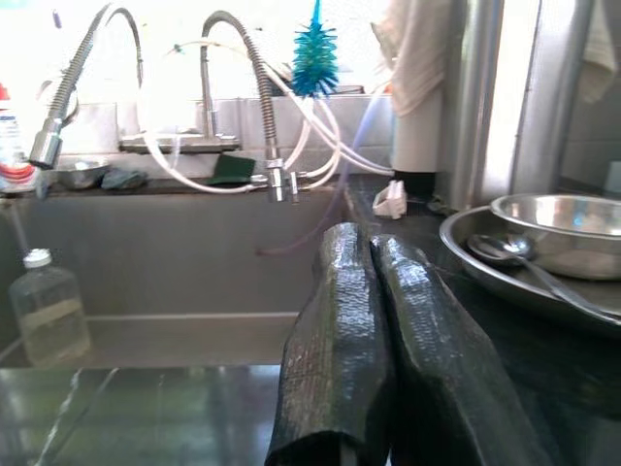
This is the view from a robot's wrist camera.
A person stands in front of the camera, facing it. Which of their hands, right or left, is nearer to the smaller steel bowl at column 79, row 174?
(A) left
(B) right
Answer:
(B) right
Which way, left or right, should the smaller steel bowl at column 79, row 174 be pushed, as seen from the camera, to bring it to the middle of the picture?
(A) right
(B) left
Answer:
(A) right
